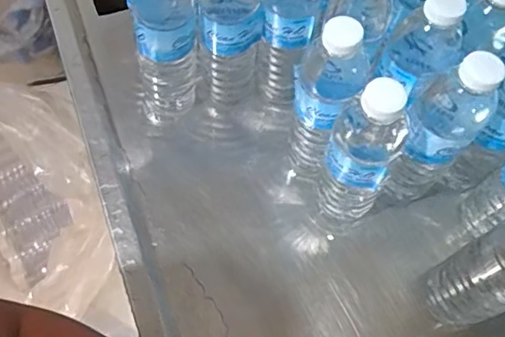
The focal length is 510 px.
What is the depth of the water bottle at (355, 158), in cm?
46.7
